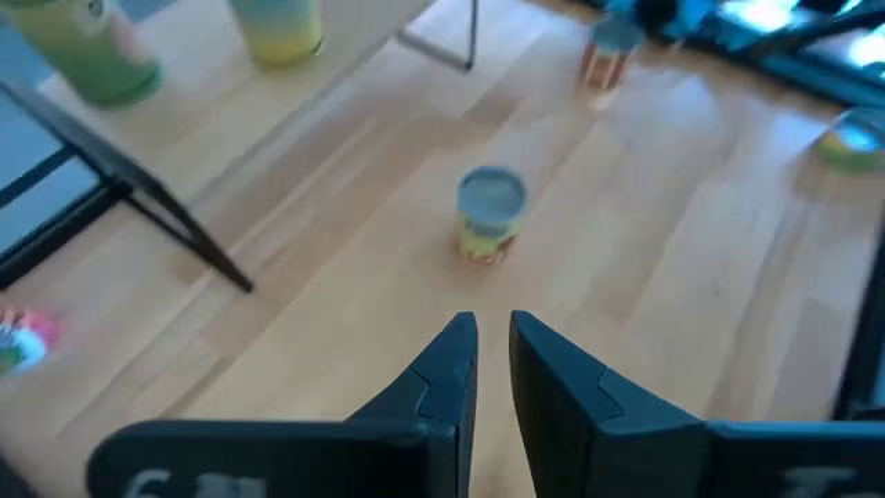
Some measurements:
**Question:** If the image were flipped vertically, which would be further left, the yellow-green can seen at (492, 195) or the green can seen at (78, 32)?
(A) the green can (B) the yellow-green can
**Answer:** A

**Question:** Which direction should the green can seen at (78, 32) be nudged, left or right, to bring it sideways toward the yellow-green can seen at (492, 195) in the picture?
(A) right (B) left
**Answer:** A

